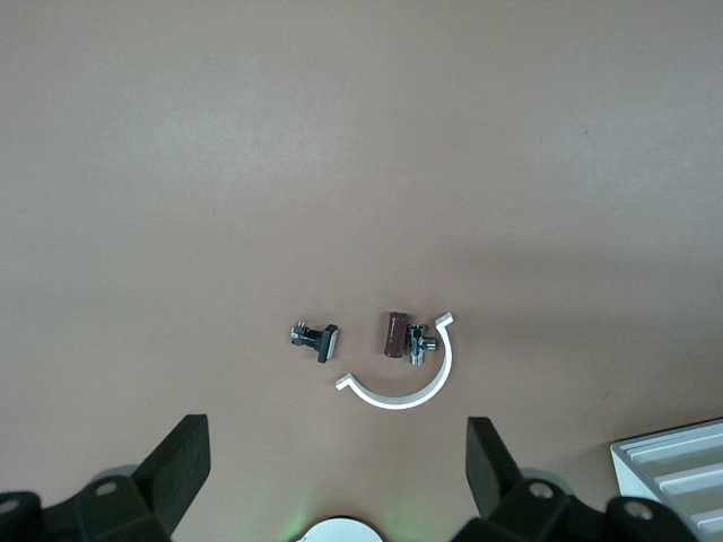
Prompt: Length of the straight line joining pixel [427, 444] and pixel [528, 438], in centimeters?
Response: Around 15.4 centimeters

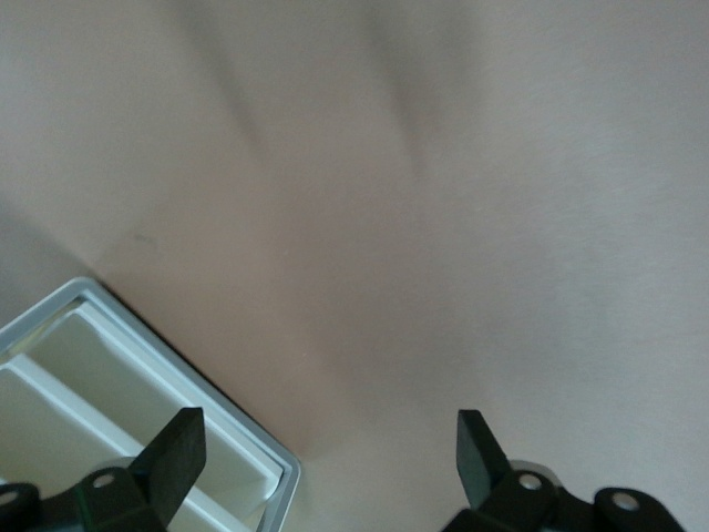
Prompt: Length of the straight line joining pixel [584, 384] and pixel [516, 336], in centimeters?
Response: Around 6.2 centimeters

